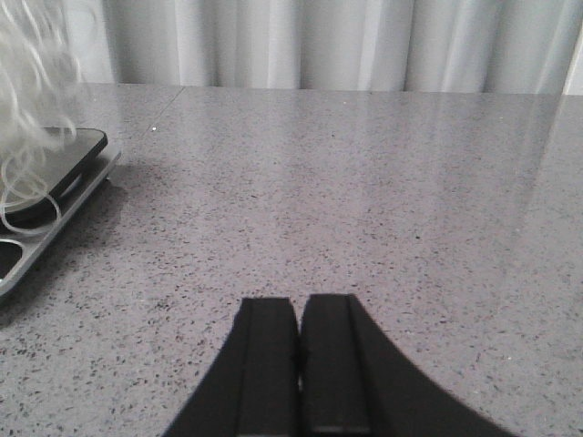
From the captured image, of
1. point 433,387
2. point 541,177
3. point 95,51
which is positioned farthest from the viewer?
point 95,51

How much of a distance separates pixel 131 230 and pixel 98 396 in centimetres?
13.4

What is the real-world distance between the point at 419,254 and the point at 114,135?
337 mm

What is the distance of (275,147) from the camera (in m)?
0.451

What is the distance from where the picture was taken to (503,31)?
26.29 inches

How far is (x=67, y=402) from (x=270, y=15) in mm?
574

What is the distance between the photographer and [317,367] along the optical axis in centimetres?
8.4

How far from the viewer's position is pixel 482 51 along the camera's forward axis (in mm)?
669

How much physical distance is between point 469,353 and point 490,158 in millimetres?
276

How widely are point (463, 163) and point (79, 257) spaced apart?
339 mm

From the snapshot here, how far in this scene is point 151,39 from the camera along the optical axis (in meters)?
0.658

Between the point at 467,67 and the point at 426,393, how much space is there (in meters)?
0.698

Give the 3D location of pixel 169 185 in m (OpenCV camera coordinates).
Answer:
(-0.097, -0.019, 0.367)

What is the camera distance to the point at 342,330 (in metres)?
0.095

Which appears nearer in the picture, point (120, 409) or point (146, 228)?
point (120, 409)

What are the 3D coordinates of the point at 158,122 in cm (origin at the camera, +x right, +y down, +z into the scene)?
(-14.7, -9.7, 51.1)

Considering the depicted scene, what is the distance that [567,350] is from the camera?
219 millimetres

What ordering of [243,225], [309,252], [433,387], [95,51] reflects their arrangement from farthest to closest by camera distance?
[95,51]
[243,225]
[309,252]
[433,387]

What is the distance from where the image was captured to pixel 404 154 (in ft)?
1.465

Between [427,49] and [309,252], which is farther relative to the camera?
[427,49]

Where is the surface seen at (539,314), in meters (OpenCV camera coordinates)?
(0.134, 0.057, 0.242)

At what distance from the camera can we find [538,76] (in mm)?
689

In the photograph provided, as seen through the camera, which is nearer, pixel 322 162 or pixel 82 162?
pixel 82 162
